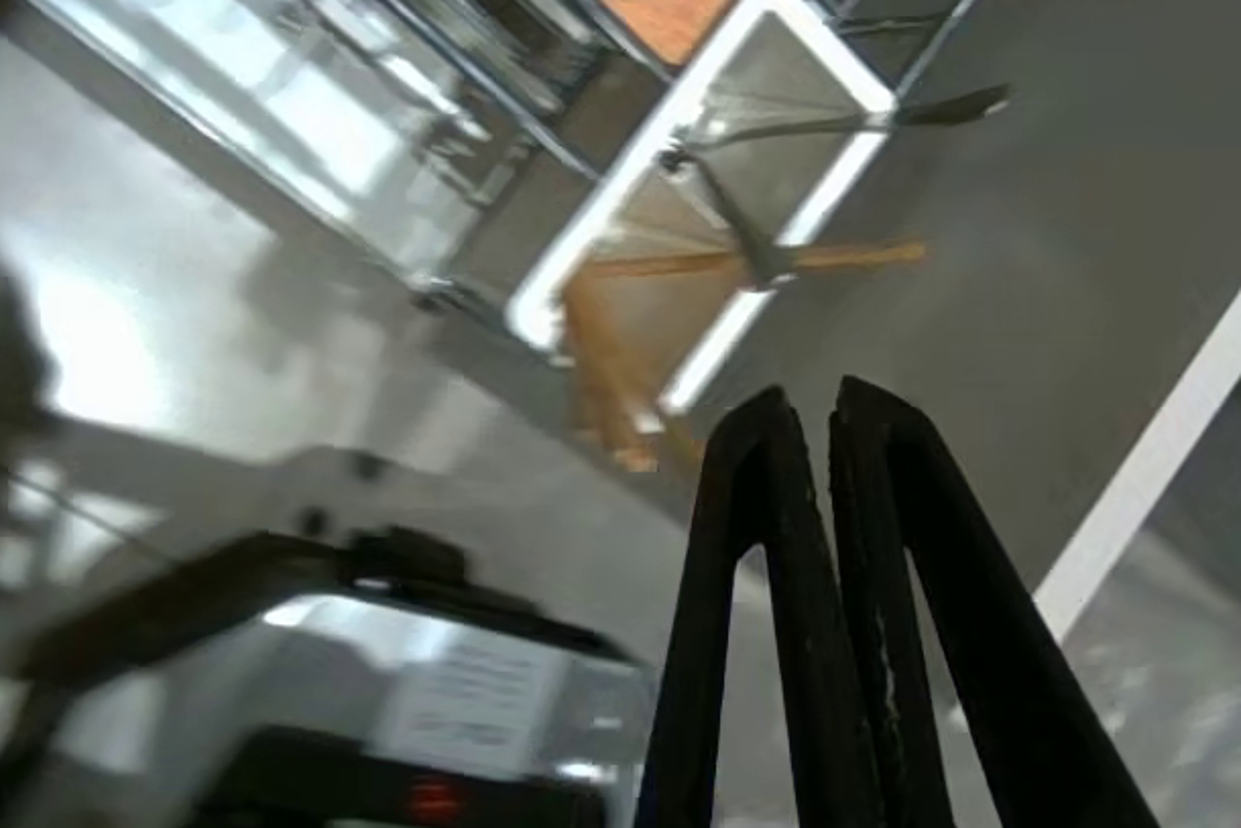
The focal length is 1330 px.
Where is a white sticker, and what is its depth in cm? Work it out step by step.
Location: (475, 694)
Endpoints: (447, 769), (493, 632)
Size in the image = sqrt((493 - 447)^2 + (769 - 632)^2) = 145 px
Physical size ≈ 9.6 cm
Depth = focal length * physical size / size in the image = 1330 * 9.6 / 145 = 88.1 cm
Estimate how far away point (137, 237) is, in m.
0.947
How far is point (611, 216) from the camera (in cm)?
46.2
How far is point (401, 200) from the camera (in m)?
0.843
